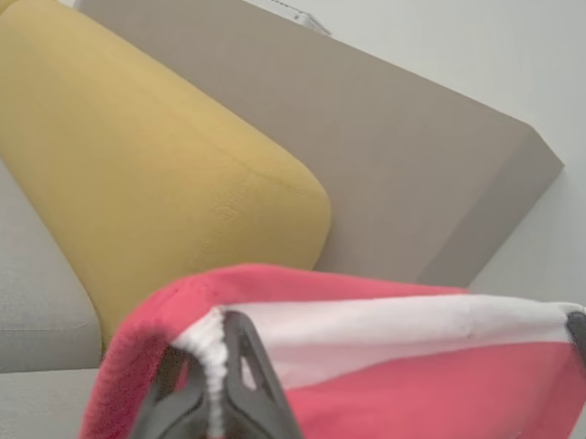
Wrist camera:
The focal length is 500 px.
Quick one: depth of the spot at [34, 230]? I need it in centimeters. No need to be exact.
84 cm

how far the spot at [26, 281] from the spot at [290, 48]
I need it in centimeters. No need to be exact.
73 cm

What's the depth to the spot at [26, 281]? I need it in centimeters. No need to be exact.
68 cm

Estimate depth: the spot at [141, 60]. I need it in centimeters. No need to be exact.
108 cm

